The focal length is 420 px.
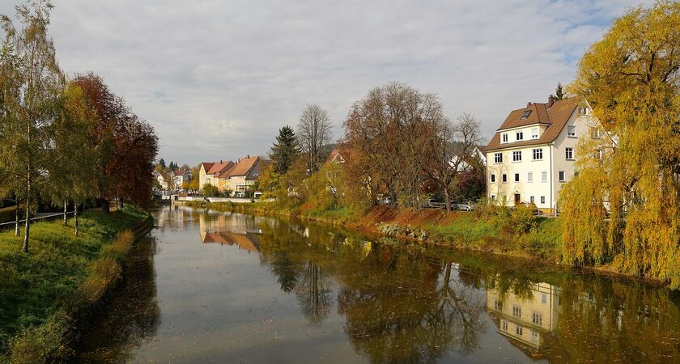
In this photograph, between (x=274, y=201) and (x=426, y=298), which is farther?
(x=274, y=201)

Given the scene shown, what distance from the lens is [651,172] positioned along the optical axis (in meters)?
17.3

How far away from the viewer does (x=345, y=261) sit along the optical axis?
2477 cm

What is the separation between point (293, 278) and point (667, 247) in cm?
1608

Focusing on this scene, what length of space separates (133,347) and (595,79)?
69.4 ft

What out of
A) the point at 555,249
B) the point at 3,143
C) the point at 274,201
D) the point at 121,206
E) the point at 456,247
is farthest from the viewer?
the point at 274,201

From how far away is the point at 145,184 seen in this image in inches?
1544

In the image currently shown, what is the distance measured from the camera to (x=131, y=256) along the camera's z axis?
25.2 meters

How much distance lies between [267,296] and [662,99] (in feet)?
59.6

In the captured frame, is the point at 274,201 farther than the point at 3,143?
Yes

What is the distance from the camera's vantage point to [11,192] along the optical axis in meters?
15.1

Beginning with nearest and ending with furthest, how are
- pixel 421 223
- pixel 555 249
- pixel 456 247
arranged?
pixel 555 249
pixel 456 247
pixel 421 223

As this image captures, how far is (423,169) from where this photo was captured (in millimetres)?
37531

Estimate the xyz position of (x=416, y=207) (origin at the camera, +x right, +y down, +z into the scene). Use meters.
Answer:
(7.08, 2.36, 38.44)

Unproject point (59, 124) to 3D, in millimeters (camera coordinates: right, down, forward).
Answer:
(-10919, -2222, 16172)

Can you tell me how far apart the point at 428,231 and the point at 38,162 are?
85.7 feet

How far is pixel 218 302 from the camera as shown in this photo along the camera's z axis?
52.3 ft

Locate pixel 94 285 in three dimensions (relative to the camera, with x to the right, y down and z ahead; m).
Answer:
(-8.40, 3.56, 14.21)

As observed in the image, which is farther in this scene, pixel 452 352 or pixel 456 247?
pixel 456 247

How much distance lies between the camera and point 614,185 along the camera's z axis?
18.8 metres

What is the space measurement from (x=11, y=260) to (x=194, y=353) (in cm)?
772

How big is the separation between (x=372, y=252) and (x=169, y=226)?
89.4 feet

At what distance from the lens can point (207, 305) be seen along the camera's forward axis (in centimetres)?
1551
